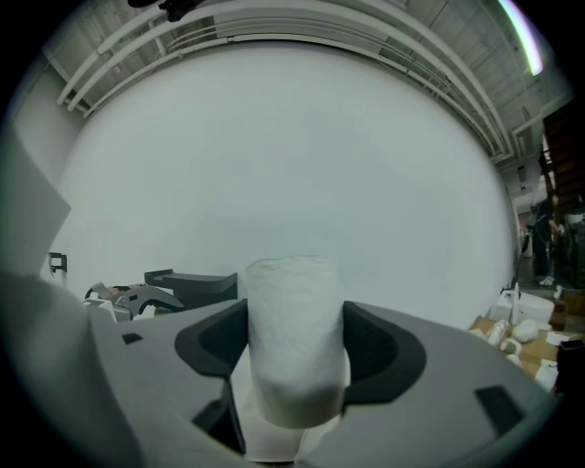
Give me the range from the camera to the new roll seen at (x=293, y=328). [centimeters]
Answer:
6.9 cm.
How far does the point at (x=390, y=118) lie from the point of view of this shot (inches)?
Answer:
12.9 in.
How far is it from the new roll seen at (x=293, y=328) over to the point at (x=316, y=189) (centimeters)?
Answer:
29.5 cm.
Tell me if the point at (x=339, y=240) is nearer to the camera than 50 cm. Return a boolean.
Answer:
True
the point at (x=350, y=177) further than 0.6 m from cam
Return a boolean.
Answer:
False
